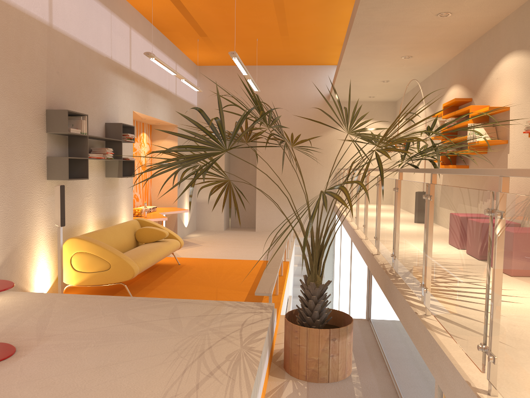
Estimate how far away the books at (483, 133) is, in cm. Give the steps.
Edge pixels: (474, 129), (492, 128)
True size ≈ 21.7 cm
Size in pixels = √((492 - 474)² + (129 - 128)²) = 18 px
Focal length ≈ 460 px
Distance from the camera = focal length · true size / size in pixels = 460 · 21.7 / 18 = 554.6 cm
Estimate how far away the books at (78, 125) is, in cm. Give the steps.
Edge pixels: (67, 124), (87, 124)
True size ≈ 23.3 cm
Size in pixels = 87 - 67 = 20 px
Distance from the camera = focal length · true size / size in pixels = 460 · 23.3 / 20 = 535.9 cm
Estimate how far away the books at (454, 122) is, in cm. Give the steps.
Edge pixels: (445, 122), (463, 122)
True size ≈ 24.5 cm
Size in pixels = 463 - 445 = 18 px
Distance from the camera = focal length · true size / size in pixels = 460 · 24.5 / 18 = 626.1 cm
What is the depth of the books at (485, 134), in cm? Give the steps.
Edge pixels: (476, 136), (496, 134)
True size ≈ 23.1 cm
Size in pixels = √((496 - 476)² + (136 - 134)²) = 20 px
Distance from the camera = focal length · true size / size in pixels = 460 · 23.1 / 20 = 531.3 cm
